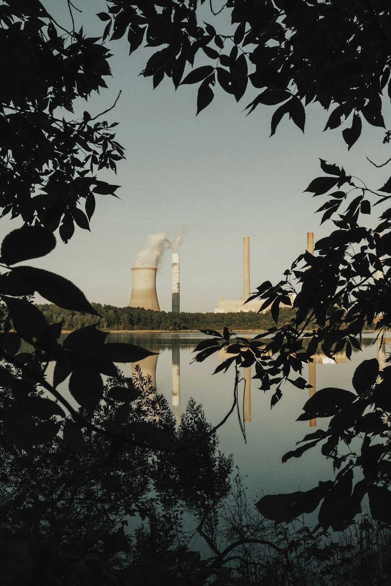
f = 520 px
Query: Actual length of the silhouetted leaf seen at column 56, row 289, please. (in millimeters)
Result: Around 90 millimetres long.
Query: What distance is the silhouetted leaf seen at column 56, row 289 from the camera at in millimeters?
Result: The silhouetted leaf seen at column 56, row 289 sits about 495 millimetres away.
